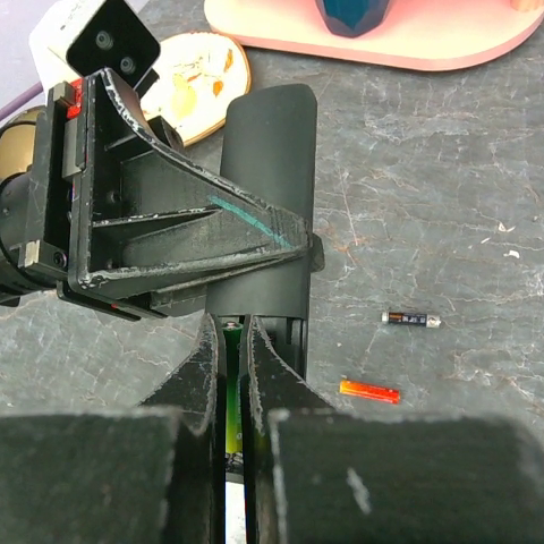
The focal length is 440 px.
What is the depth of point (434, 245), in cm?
37.1
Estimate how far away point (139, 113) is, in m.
0.20
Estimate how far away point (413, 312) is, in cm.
35.2
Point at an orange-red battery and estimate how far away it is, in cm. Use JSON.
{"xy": [349, 388], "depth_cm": 33.3}
